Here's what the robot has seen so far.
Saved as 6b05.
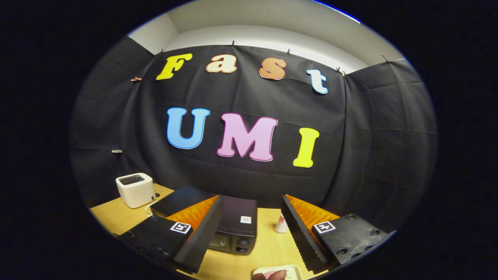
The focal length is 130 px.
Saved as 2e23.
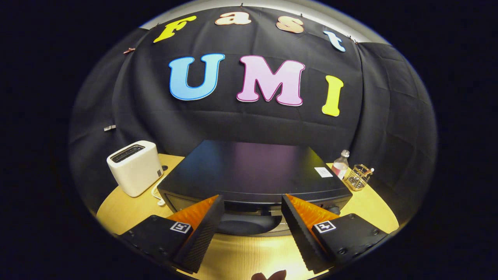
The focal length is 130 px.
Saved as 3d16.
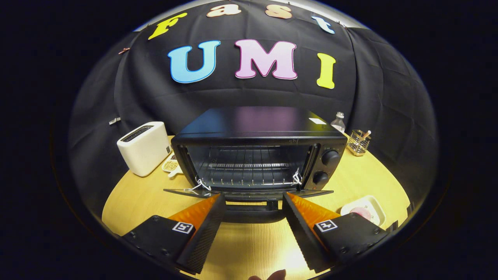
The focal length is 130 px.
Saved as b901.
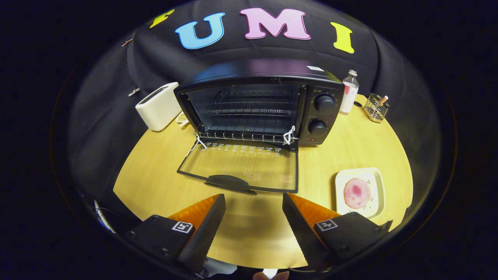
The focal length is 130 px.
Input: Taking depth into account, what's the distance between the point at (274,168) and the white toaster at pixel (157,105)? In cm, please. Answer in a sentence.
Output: The distance from the point at (274,168) to the white toaster at pixel (157,105) is 48.3 cm.
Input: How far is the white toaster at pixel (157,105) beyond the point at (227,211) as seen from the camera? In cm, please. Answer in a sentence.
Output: Depth-wise, the white toaster at pixel (157,105) exceeds the point at (227,211) by 13.0 cm.
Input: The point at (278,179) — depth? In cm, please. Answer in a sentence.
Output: The camera is separated from the point at (278,179) by 26.8 cm.
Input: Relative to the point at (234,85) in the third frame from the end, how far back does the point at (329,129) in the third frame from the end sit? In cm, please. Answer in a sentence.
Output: The front-to-back separation from the point at (234,85) in the third frame from the end back to the point at (329,129) in the third frame from the end is 14.1 cm.
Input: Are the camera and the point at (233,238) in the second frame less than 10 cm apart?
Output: no
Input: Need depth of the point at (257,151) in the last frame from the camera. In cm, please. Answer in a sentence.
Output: Looking through the camera, the point at (257,151) in the last frame is about 32.7 cm away.
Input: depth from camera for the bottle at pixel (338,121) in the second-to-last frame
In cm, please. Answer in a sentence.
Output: The bottle at pixel (338,121) in the second-to-last frame has a depth from the camera of 40.8 cm.
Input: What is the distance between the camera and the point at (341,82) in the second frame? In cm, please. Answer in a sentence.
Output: The picture puts the point at (341,82) in the second frame at a depth of 60.4 cm.
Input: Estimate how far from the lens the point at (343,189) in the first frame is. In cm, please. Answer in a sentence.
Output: From where the picture was taken, the point at (343,189) in the first frame is about 77.5 cm away.
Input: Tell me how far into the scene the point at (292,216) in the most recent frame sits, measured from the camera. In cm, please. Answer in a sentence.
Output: The point at (292,216) in the most recent frame appears at a camera distance of 10.2 cm.
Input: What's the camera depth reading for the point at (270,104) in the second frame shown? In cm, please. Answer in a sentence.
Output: The range from the camera to the point at (270,104) in the second frame shown is 64.7 cm.
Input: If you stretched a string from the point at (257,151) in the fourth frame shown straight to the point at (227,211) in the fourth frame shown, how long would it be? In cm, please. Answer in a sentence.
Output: The Euclidean distance from the point at (257,151) in the fourth frame shown to the point at (227,211) in the fourth frame shown measures 18.5 cm.
